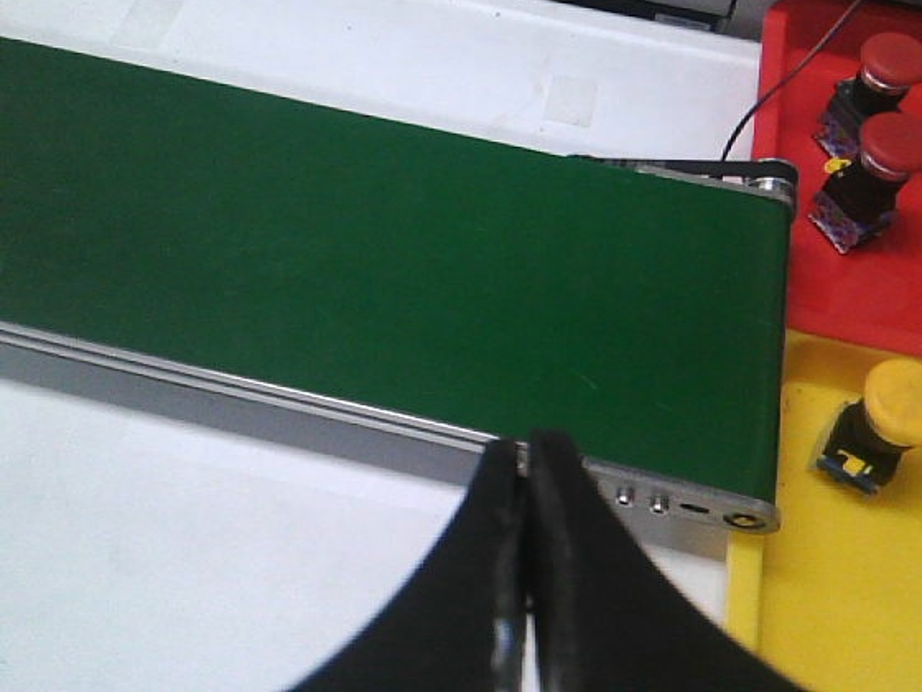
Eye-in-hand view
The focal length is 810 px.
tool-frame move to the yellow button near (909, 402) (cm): right 15 / down 9 / forward 19
